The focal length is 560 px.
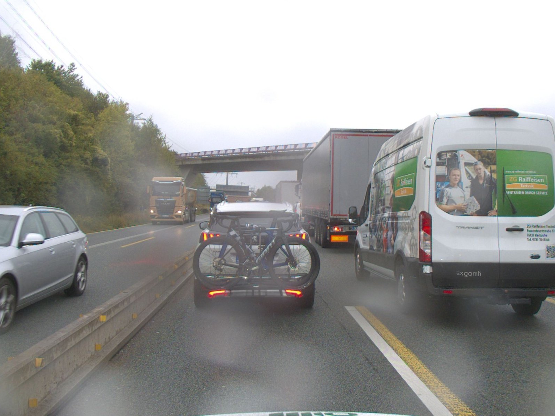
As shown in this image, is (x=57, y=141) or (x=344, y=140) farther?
(x=57, y=141)

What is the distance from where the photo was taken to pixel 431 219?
7168 mm

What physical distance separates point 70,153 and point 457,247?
36.6m

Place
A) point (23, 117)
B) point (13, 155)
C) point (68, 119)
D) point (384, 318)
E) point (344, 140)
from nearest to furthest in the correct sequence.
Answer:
point (384, 318)
point (344, 140)
point (13, 155)
point (23, 117)
point (68, 119)

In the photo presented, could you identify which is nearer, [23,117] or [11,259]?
[11,259]

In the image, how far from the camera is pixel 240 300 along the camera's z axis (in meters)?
7.07

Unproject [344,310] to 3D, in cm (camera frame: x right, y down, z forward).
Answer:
(100, 146, 835)

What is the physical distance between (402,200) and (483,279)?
72.9 inches

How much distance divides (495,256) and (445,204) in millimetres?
879

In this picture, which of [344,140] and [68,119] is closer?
[344,140]

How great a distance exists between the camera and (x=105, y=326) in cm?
538

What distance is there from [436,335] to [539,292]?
4.51ft

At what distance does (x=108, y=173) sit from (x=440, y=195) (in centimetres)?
3767

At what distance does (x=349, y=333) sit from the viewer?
6897 millimetres

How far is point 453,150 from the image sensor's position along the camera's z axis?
23.5 ft

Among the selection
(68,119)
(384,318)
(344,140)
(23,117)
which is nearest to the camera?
(384,318)

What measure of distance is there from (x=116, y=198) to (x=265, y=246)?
41.9 metres

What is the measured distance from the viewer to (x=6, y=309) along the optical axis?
285 inches

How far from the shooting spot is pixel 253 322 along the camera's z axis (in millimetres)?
7039

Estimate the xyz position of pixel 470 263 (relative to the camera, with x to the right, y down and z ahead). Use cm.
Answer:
(243, 66, 701)

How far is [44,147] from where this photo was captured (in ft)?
118

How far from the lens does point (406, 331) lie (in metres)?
7.10

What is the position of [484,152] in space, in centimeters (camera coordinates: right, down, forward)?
(264, -67, 711)
